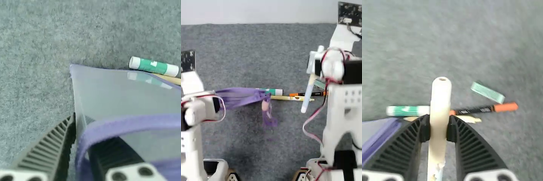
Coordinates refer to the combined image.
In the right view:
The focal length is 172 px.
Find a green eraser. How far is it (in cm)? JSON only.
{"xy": [487, 93], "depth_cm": 31.9}
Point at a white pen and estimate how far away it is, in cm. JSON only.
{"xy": [440, 96], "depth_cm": 11.6}
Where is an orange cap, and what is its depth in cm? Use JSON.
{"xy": [506, 107], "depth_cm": 31.3}
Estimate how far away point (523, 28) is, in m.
0.350
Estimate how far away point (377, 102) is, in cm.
35.5
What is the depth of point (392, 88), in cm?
35.8
